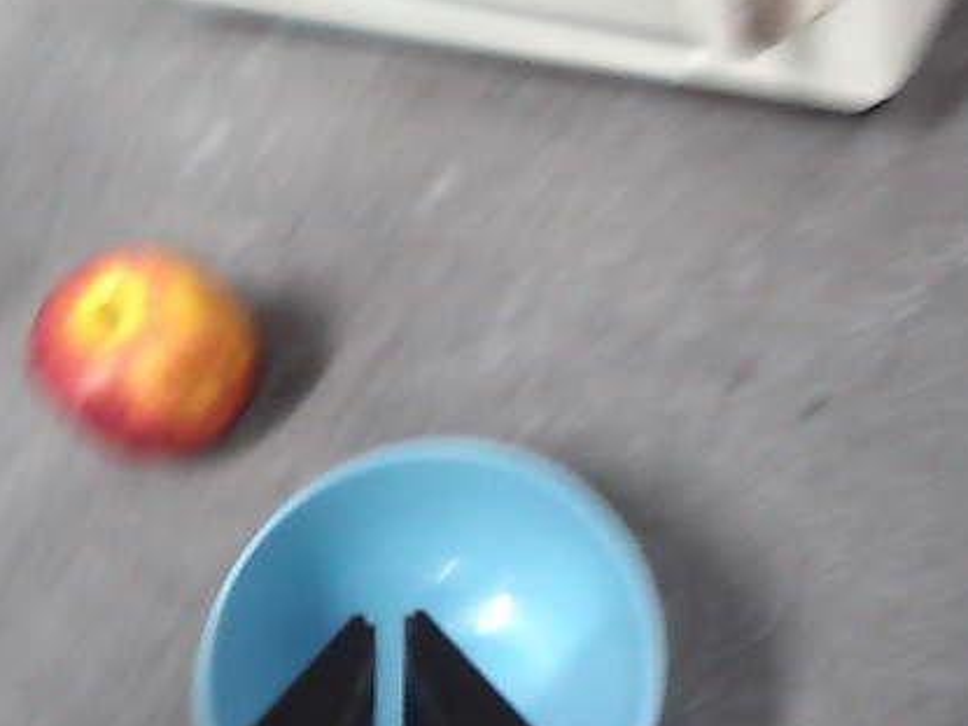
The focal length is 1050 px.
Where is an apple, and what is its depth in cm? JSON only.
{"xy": [145, 348], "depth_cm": 34.9}
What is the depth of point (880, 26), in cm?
31.1
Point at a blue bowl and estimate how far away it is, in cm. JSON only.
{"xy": [518, 643], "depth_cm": 30.9}
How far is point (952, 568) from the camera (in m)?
0.286
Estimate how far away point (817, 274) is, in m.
0.345
